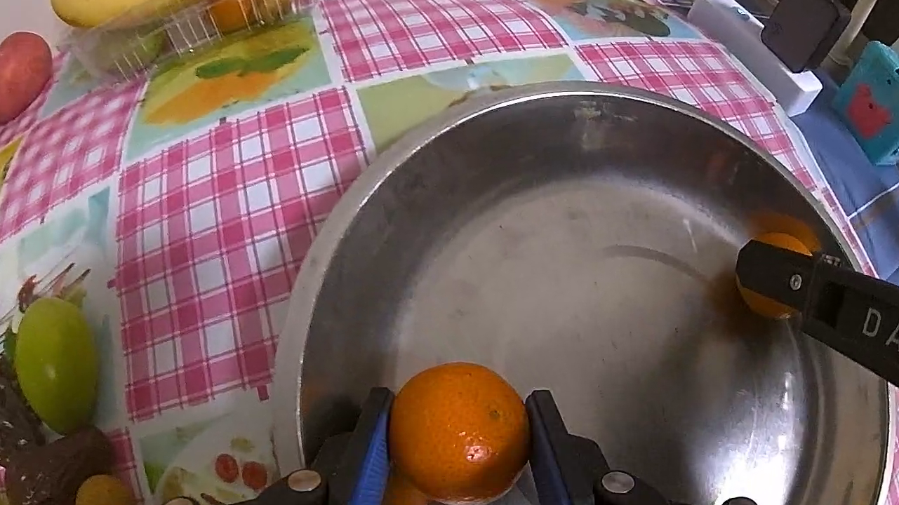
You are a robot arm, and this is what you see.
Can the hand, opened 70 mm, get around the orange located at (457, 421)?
Yes.
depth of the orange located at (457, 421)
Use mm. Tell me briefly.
Maybe 99 mm.
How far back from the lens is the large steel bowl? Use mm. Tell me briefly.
Roughly 162 mm.
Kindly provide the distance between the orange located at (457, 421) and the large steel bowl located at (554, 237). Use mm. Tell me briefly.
My estimate is 89 mm.
